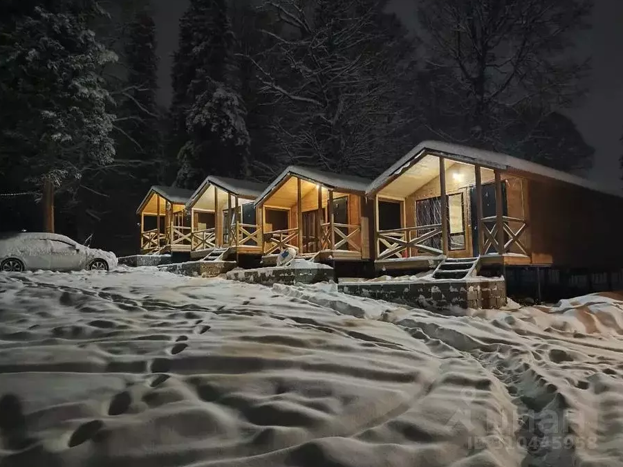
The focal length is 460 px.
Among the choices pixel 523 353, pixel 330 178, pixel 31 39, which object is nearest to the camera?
pixel 523 353

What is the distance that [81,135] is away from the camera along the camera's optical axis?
20207mm

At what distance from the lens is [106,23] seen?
963 inches

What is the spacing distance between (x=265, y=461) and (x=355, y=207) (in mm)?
14323

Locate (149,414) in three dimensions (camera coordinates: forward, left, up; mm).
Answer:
(3092, 1109, -1236)

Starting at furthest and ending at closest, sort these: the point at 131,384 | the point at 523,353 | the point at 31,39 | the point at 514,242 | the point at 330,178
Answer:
the point at 31,39 → the point at 330,178 → the point at 514,242 → the point at 523,353 → the point at 131,384

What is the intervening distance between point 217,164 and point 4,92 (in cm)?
1293

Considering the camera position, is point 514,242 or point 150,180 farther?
point 150,180

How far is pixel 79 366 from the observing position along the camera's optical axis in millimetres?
3968

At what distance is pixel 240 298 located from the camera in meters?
8.73

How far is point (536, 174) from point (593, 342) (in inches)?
249

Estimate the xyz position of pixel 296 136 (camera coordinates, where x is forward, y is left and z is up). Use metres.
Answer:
(25.16, 0.81, 5.35)

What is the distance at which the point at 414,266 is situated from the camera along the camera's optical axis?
12.5m

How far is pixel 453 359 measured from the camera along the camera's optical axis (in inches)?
208

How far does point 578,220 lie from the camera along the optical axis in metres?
13.8

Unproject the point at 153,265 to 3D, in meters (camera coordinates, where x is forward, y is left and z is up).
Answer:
(23.88, 8.35, -1.68)

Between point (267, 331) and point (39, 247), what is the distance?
12773mm

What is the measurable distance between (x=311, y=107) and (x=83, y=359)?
22.7 m

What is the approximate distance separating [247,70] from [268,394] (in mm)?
32970

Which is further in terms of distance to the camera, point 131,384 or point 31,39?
point 31,39

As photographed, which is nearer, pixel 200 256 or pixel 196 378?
pixel 196 378

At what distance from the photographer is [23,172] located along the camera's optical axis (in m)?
19.6

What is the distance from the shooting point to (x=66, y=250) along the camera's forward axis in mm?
15368
